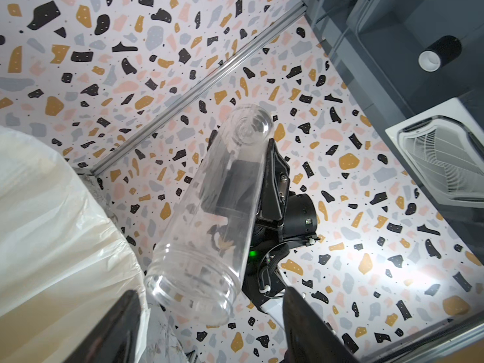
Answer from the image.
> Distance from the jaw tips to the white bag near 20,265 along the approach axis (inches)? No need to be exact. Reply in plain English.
For the fingertips to be even with the white bag near 20,265, the arm must advance 5 in.
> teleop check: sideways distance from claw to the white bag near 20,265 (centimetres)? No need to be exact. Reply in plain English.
Lining my fingers up with the white bag near 20,265 takes a sideways move of 22 cm left.
